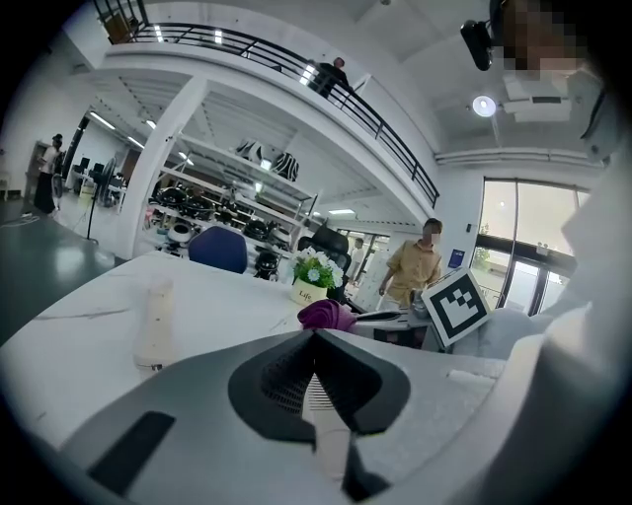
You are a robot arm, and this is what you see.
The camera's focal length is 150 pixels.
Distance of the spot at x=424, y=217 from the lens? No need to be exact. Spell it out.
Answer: two hundred eighty-nine centimetres
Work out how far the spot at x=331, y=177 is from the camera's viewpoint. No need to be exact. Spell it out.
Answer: three hundred twenty-eight centimetres
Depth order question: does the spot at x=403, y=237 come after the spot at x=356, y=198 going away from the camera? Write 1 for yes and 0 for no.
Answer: 1
